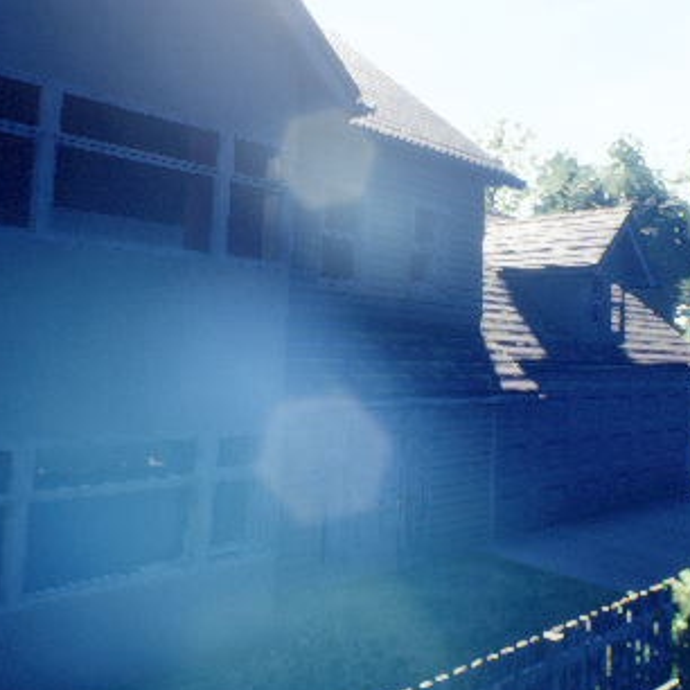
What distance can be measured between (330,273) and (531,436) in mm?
6000

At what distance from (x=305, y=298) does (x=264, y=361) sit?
213cm

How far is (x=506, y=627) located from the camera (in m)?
9.84

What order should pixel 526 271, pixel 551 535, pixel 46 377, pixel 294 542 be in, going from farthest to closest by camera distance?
pixel 526 271, pixel 551 535, pixel 294 542, pixel 46 377

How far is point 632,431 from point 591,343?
8.84 ft

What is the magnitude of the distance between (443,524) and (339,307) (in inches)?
178

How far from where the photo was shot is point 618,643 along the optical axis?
7152 mm

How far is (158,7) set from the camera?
759 cm

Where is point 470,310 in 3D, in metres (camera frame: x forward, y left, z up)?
(13.37, -2.31, 0.69)

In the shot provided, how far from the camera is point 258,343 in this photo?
8697 millimetres

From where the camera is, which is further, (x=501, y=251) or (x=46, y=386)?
(x=501, y=251)

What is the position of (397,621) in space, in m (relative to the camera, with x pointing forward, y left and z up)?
(9.86, -0.69, -3.59)

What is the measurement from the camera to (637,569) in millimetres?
12780

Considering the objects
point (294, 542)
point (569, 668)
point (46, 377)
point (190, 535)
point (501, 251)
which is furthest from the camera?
point (501, 251)

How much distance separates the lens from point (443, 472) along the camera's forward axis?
12964mm

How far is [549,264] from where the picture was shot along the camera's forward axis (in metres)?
16.5

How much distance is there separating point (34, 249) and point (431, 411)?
765 cm

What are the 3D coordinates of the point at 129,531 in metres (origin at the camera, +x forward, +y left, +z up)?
(13.43, 3.95, -3.35)

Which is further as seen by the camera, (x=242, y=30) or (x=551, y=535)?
(x=551, y=535)

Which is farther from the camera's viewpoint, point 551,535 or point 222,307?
point 551,535

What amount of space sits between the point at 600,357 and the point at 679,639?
880cm

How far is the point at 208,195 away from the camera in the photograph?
28.4 feet

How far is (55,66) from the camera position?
6865mm
